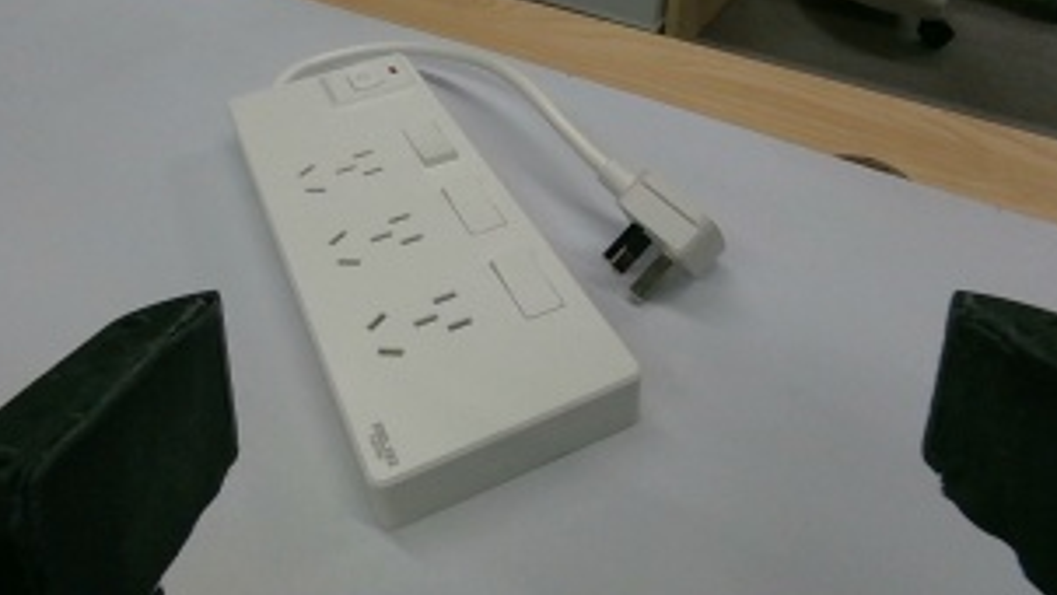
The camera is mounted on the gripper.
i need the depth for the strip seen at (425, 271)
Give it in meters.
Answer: Somewhere near 0.257 m.
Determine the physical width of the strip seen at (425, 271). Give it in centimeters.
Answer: Looks like 8.3 cm.
